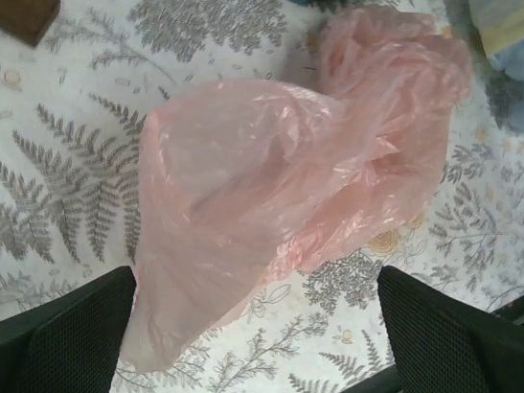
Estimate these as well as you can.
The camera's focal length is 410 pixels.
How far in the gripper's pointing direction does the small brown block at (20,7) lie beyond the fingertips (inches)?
5.5in
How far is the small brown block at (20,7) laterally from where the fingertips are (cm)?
12.5cm to the left
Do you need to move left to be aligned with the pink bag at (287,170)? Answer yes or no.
no
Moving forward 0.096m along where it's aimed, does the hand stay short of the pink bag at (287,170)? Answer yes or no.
no
